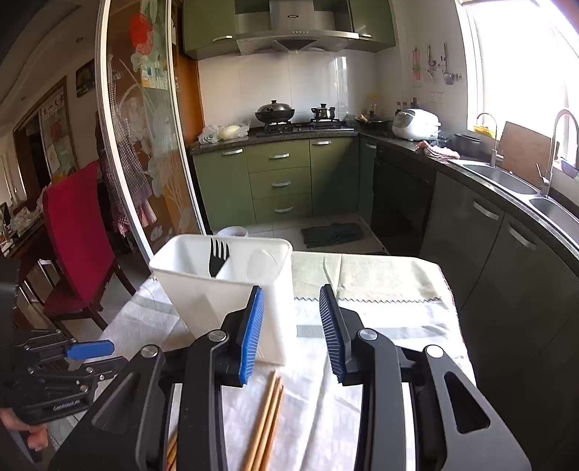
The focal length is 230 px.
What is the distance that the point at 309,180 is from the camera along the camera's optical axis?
1.72 meters

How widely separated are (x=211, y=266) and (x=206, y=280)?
3.10 inches

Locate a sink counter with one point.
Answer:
[511, 180]

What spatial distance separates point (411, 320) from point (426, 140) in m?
1.33

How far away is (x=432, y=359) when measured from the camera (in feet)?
0.20

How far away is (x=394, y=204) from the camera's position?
4.078ft

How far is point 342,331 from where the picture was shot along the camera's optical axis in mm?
83

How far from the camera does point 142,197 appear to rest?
38.20 inches

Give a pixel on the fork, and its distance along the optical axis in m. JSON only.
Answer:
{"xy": [218, 255], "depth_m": 0.247}

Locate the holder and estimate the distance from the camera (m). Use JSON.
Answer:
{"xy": [188, 287], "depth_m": 0.194}

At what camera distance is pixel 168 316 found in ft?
1.10

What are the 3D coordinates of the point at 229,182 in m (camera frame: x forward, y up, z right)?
(1.653, 0.408, -0.456)

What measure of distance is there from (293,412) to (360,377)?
204mm

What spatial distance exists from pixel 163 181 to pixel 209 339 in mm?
1281

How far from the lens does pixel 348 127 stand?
65.03 inches

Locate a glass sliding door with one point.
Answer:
[144,151]

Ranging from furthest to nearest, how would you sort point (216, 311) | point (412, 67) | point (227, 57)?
point (227, 57) → point (412, 67) → point (216, 311)

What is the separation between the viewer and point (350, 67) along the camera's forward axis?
66.72 inches

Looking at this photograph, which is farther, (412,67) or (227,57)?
(227,57)

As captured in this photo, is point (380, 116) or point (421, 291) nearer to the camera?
point (421, 291)

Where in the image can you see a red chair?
(74, 232)

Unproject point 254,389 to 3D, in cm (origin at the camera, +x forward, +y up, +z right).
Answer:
(23.0, -18.9, -4.3)
